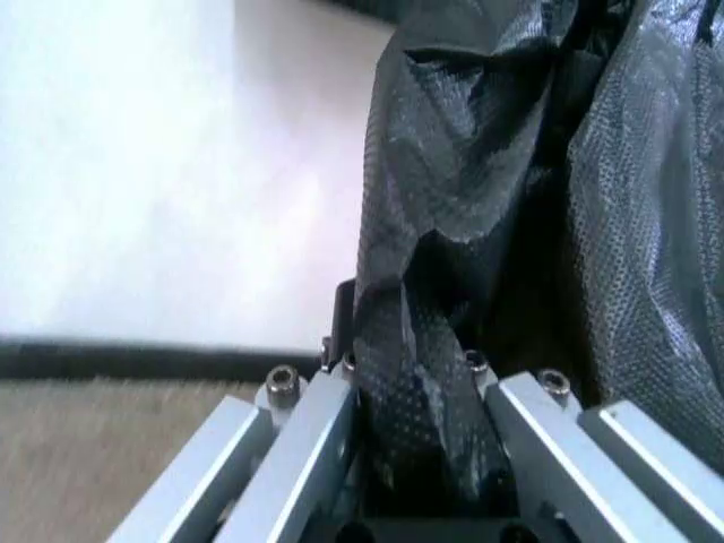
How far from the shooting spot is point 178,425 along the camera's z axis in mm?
475

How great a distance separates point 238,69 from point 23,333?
1.111 ft

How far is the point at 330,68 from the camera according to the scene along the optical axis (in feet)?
1.16

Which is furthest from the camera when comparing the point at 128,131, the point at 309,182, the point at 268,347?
the point at 268,347

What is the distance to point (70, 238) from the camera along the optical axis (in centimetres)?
36.9

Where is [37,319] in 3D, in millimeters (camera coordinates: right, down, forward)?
(-362, 36, 406)

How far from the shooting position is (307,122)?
375 mm

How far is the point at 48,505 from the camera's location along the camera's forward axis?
1.256 feet

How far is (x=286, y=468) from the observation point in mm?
67

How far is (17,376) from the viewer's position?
438 mm

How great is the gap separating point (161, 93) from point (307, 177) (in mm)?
149

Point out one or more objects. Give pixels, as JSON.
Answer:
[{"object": "garbage bag", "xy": [451, 227]}]

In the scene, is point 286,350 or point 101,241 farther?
point 286,350

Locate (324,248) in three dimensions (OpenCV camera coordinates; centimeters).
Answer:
(-4.6, -2.6, 45.5)

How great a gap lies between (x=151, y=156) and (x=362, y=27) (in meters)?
0.22

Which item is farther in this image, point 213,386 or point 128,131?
point 213,386

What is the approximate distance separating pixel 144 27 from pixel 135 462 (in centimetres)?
35.8

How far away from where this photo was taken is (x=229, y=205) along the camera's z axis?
399 millimetres
